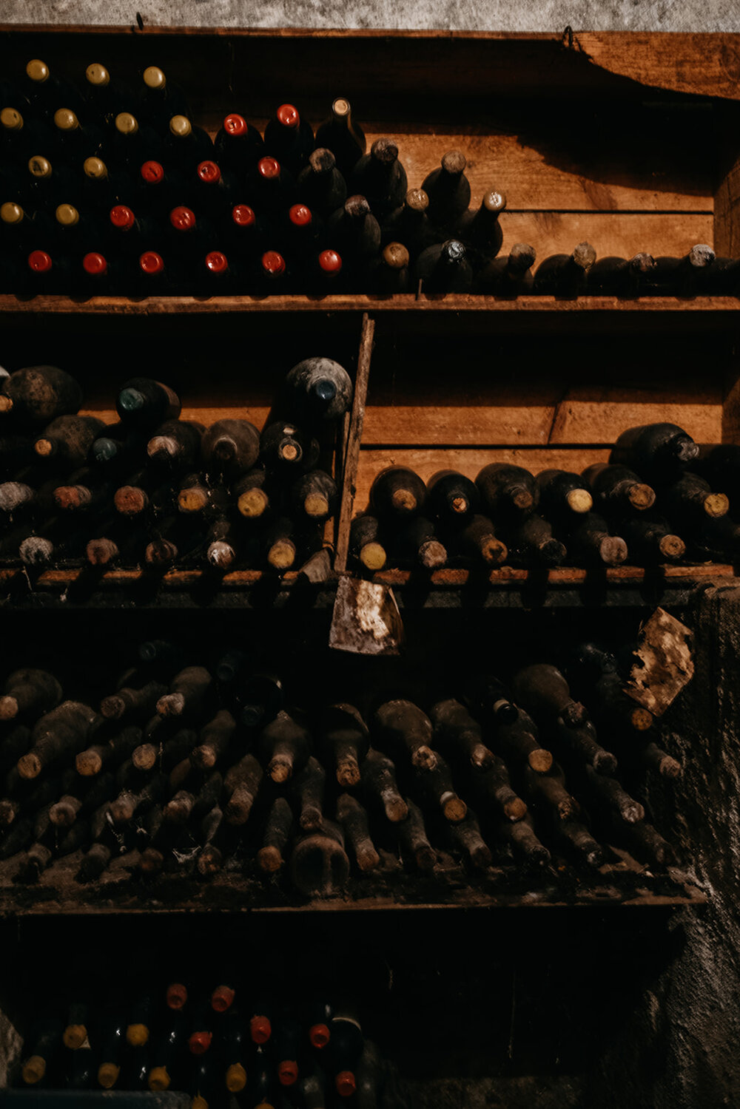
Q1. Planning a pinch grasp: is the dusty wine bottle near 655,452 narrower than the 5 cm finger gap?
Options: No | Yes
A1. No

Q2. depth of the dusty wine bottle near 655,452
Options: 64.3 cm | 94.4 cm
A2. 94.4 cm

